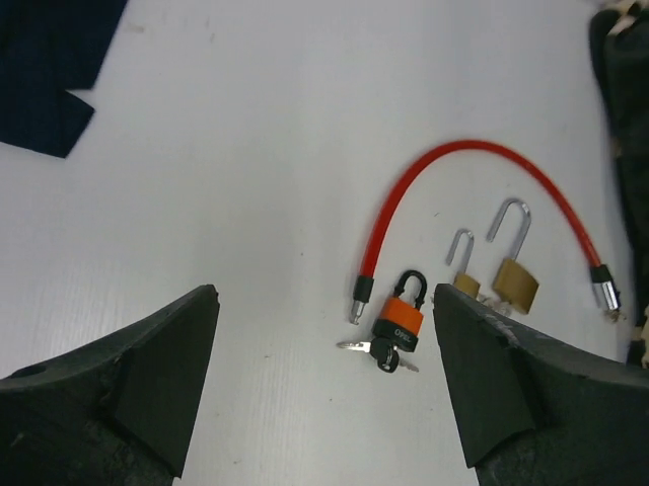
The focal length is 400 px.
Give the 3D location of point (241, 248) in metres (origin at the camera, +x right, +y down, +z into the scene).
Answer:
(-0.081, 0.006, 0.360)

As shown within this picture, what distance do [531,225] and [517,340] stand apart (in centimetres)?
47.7

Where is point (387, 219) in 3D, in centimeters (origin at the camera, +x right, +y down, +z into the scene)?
(5.9, -2.4, 41.3)

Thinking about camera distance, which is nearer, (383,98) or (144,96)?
(144,96)

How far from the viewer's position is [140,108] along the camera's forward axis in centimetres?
34.0

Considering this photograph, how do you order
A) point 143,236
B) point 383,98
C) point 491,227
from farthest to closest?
1. point 491,227
2. point 383,98
3. point 143,236

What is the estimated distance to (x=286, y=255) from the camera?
376mm

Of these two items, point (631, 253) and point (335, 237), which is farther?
point (631, 253)

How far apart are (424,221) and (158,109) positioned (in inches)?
11.43

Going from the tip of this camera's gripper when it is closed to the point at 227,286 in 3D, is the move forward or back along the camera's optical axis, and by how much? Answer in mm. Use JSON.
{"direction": "forward", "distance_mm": 202}

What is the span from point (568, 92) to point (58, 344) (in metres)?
0.694

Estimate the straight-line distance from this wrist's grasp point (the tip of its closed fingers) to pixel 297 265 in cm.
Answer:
23.2

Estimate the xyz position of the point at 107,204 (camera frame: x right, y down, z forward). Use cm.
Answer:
(-18.2, -3.1, 32.1)

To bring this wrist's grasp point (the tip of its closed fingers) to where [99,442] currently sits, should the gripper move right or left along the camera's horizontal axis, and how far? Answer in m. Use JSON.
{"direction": "left", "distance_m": 0.041}

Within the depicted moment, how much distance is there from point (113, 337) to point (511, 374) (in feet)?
0.308

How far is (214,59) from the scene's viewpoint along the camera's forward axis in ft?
1.220

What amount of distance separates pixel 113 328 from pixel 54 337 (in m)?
0.040

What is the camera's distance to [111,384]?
0.077m

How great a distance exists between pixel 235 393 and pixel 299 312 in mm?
90

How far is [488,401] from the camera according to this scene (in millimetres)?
99

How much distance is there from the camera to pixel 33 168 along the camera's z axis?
303 millimetres

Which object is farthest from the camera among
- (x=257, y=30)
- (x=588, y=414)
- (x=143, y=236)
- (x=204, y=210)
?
(x=257, y=30)

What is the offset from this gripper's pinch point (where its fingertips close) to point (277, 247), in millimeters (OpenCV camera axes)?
(-48, -14, 224)

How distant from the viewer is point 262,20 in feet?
1.302

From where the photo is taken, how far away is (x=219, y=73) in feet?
1.222

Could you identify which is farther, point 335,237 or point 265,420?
point 335,237

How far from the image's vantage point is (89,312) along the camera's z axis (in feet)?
1.006
